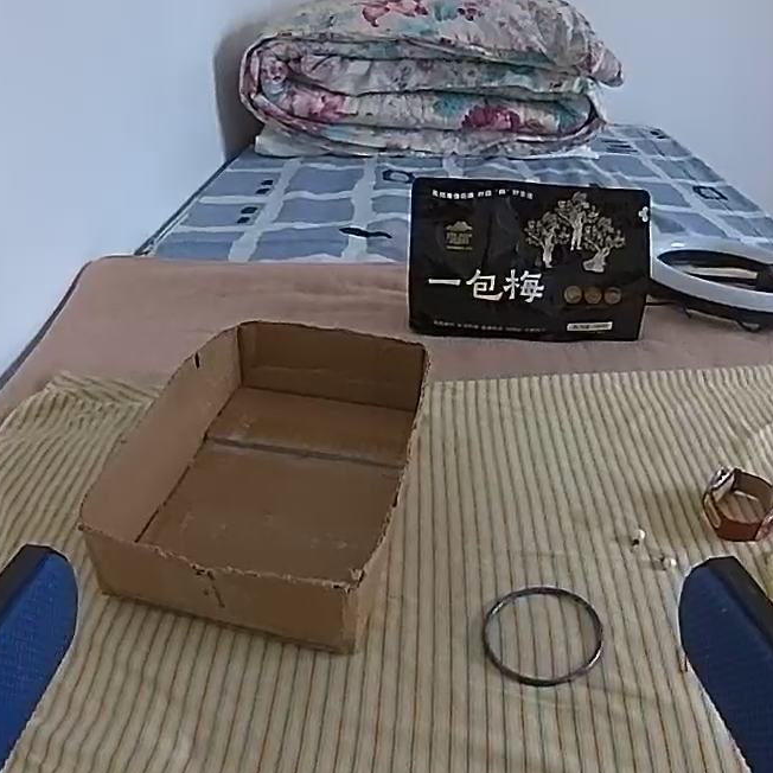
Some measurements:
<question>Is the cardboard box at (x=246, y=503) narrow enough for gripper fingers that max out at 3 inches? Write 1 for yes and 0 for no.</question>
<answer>0</answer>
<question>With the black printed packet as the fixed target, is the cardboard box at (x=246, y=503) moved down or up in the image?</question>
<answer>up</answer>
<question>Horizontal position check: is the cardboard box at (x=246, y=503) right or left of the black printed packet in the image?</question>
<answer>left</answer>
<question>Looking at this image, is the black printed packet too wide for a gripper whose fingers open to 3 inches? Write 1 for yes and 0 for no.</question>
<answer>1</answer>
